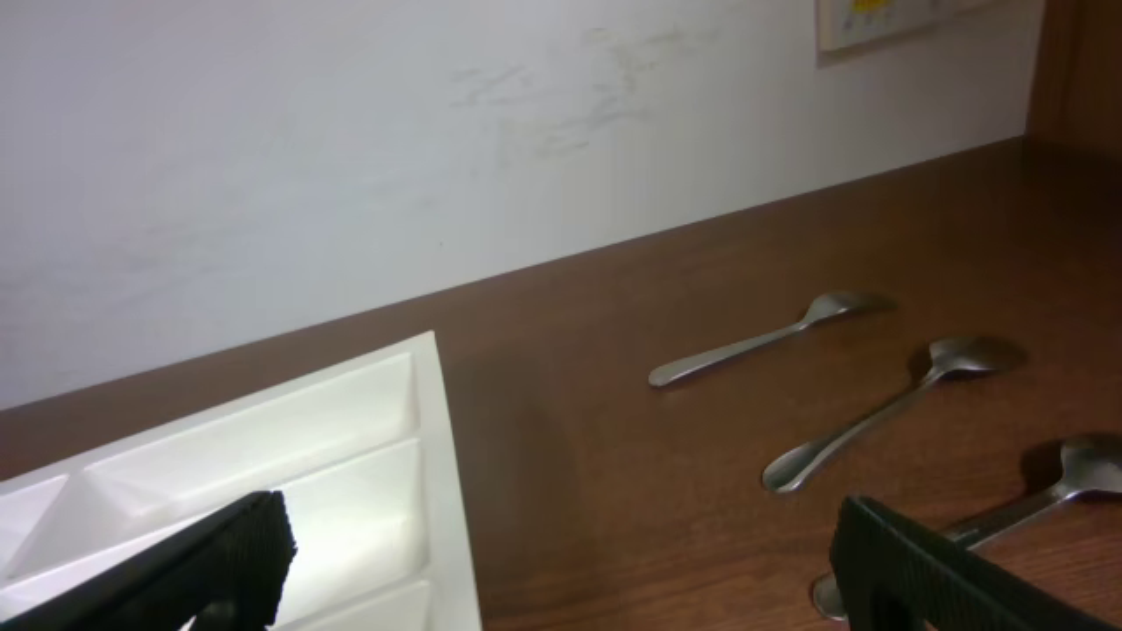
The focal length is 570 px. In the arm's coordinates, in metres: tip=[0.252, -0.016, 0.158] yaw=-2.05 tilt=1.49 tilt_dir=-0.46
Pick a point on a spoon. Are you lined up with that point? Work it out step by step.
Spoon: at (965, 356)
Spot straight below the gripper: below the picture
Error right in the picture ≈ 0.216 m
Error up in the picture ≈ 0.225 m
Picture right, in the arm's axes = (cos(yaw), sin(yaw)) = (cos(-2.05), sin(-2.05)) = (-0.461, -0.887)
Picture up, in the arm's axes = (-sin(yaw), cos(yaw)) = (0.887, -0.461)
Move = error right × picture right + error up × picture up = 0.216 × (-0.461, -0.887) + 0.225 × (0.887, -0.461) = (0.100, -0.295) m
Goal = tip + move = (0.252, -0.016) + (0.100, -0.295) = (0.352, -0.311) m
Distance to move = √(0.100² + (-0.295)²) = 0.311 m
Lined up (within 0.02 m)? 0.311 ≥ 0.02, so no
